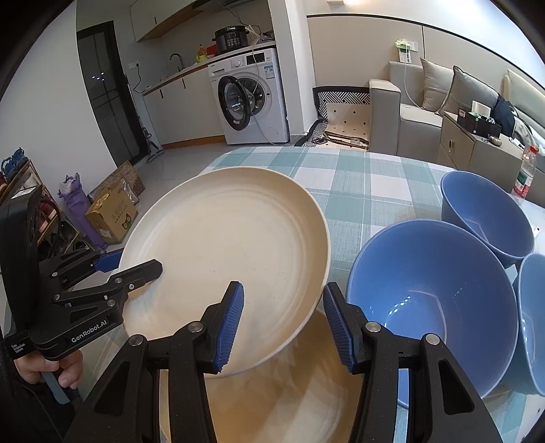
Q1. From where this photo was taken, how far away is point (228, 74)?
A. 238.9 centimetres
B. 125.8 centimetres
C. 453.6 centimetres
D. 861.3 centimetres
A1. B

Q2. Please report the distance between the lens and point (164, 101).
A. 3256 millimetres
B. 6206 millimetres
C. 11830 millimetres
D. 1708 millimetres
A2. D

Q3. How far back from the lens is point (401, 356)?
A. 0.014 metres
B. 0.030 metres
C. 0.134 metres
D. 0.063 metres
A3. D

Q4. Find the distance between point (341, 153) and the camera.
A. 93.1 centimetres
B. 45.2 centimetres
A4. B

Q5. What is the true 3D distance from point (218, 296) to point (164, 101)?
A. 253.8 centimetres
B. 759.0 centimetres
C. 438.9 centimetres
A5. A

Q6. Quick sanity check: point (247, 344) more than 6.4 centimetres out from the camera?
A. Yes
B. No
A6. A

